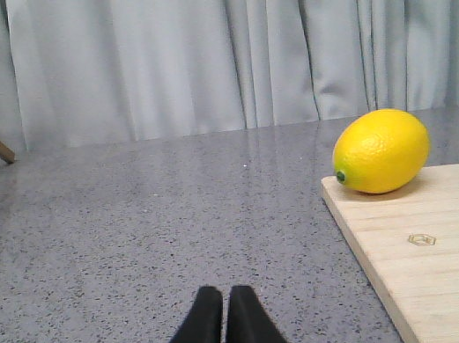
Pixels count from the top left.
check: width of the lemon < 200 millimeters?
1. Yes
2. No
1. Yes
